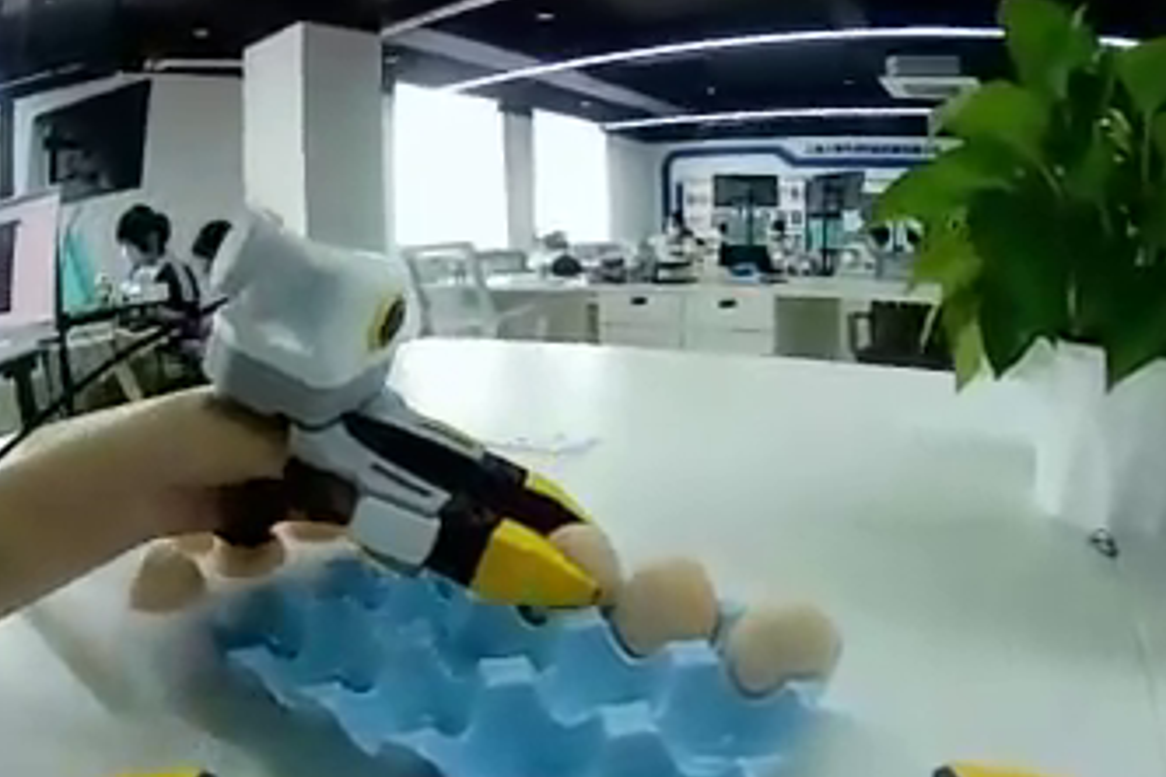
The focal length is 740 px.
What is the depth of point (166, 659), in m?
0.315
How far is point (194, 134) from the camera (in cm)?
443.6
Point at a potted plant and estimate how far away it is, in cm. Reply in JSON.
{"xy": [1111, 218], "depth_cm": 33.2}
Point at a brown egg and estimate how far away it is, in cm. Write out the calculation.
Pixel: (670, 603)
Edge pixels: (615, 617), (713, 592)
Size in pixels = √((713 - 615)² + (617 - 592)²) = 101 px
Physical size ≈ 4.0 cm
Depth = focal length · physical size / size in pixels = 740 · 4.0 / 101 = 29.3 cm
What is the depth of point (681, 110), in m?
5.682
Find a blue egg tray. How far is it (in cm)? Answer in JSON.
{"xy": [646, 757], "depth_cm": 21.2}
